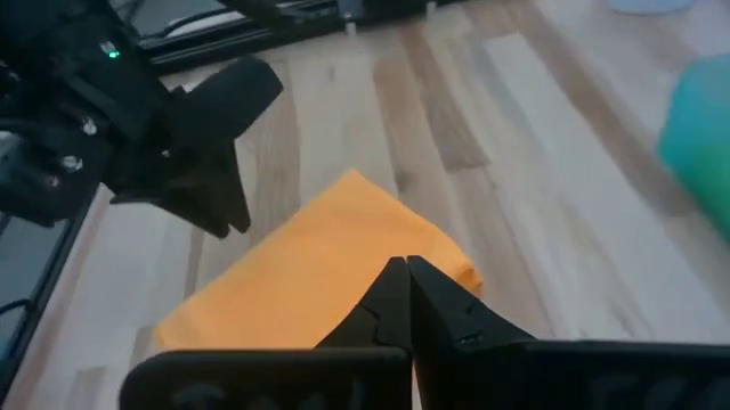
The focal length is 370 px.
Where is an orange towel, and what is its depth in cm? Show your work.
Pixel: (285, 295)
Edge pixels: (178, 307), (434, 226)
Size in pixels = sqrt((434 - 178)^2 + (307 - 226)^2) = 269 px
Actual size ≈ 20.8 cm
Depth = focal length * actual size / size in pixels = 370 * 20.8 / 269 = 28.6 cm
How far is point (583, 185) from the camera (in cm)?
29.8
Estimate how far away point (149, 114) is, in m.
0.205
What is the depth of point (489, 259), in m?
0.275
